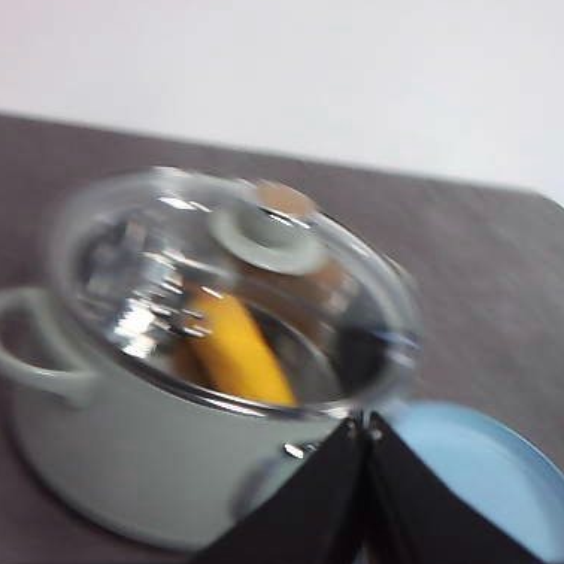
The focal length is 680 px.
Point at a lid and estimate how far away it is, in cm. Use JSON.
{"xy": [211, 290], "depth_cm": 50.0}
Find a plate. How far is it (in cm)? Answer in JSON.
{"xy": [493, 469], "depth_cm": 57.1}
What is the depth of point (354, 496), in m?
0.11
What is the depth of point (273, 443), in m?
0.34
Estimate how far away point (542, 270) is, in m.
0.97
